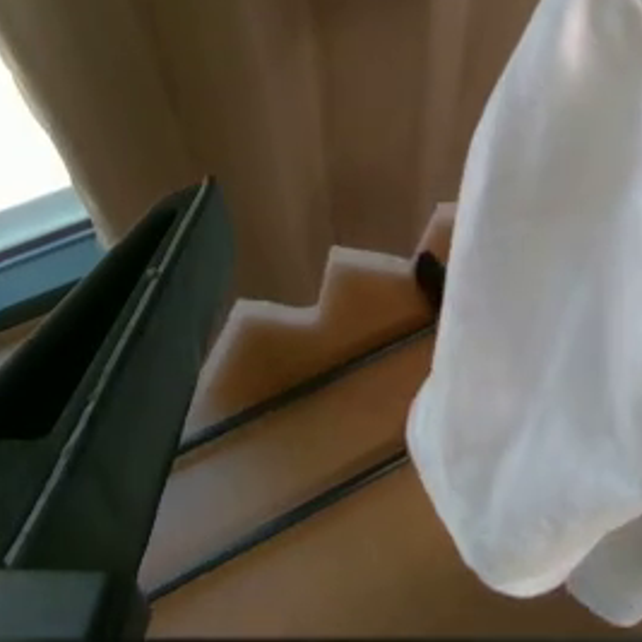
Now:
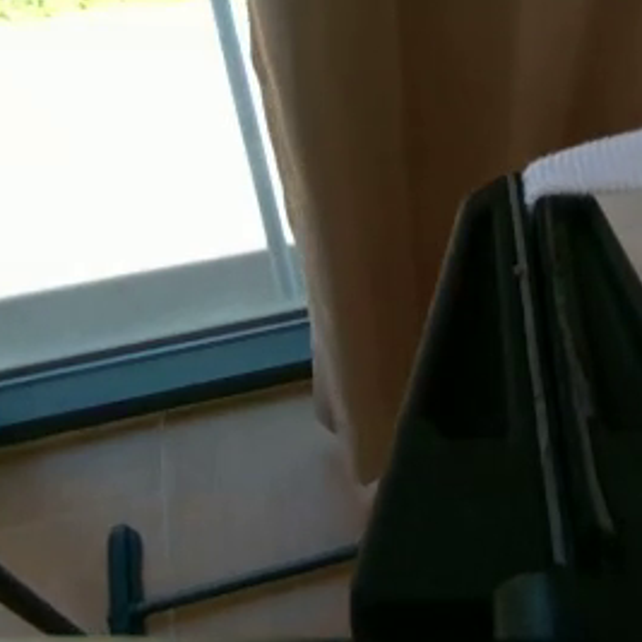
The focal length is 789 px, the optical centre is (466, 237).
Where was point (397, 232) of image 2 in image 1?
[157, 109]
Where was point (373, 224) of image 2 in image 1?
[127, 104]
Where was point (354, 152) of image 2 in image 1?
[80, 24]
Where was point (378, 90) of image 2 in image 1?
out of view
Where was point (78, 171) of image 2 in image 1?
out of view
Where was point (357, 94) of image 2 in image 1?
out of view
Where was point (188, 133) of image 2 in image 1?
out of view
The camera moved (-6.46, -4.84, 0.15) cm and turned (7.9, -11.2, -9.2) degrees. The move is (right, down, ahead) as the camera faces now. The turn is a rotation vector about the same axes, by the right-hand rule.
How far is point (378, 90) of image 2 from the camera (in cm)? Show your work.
Match in image 1: out of view, so can't triangulate
Depth by eye ≈ 74.2 cm
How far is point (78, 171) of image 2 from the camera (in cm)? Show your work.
Match in image 1: out of view, so can't triangulate
Depth by eye ≈ 111.3 cm
